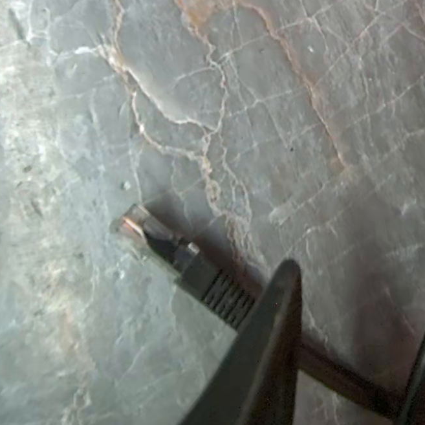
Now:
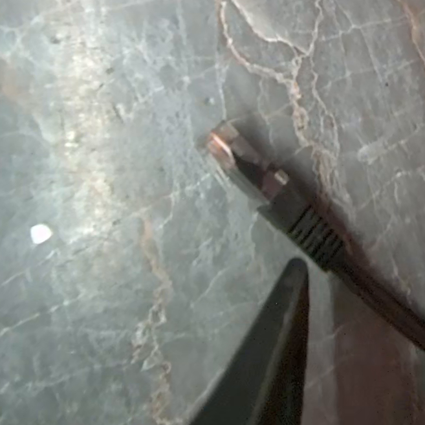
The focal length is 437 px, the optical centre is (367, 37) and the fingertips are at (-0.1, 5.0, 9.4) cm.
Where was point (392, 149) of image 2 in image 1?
[301, 207]
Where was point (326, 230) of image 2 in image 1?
[238, 293]
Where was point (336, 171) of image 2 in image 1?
[250, 235]
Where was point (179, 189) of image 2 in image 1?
[99, 272]
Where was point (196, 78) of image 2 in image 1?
[111, 166]
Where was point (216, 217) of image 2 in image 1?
[136, 294]
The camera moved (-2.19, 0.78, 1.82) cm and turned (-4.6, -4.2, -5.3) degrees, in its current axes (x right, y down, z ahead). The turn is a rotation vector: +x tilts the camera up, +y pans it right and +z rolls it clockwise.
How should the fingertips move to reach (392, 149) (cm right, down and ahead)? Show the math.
Match in image 1: (301, 207)
Lens distortion: small
Corrected for the turn = (301, 207) rotated by (4.6, 4.2, 5.3) degrees = (322, 161)
Parallax in x = 322 - 392 = -70 px
Pixels from centre = 322 - 367 = -45 px
Depth = (focal length · move right - pixels from centre · move ahead) / parallax = (437 · (-2.19) - (-45) · 1.82) / (-70) = (-957.03 - (-81.9)) / (-70) = -875.13 / (-70) = 12.5 cm
Right of the camera ≈ 0.7 cm
Down from the camera ≈ 3.0 cm
From the fingertips = (right, down, depth) - fingertips = (0.7, 3.0, 12.5) - (-0.1, 5.0, 9.4) = (0.8, -2.0, 3.1) cm
If I closed now, would that point be between the fingertips? no
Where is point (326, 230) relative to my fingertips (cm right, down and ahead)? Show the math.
Match in image 1: (238, 293)
Lens distortion: small
Corrected for the turn = (238, 293) rotated by (4.6, 4.2, 5.3) degrees = (257, 233)
Parallax in x = 257 - 326 = -69 px
Pixels from centre = 257 - 367 = -110 px
Depth = (focal length · move right - pixels from centre · move ahead) / parallax = (437 · (-2.19) - (-110) · 1.82) / (-69) = (-957.03 - (-200.2)) / (-69) = -756.83 / (-69) = 11.0 cm
Right of the camera ≈ -1.0 cm
Down from the camera ≈ 4.6 cm
From the fingertips = (right, down, depth) - fingertips = (-1.0, 4.6, 11.0) - (-0.1, 5.0, 9.4) = (-0.9, -0.4, 1.6) cm
If I closed now, would that point be between the fingertips? no
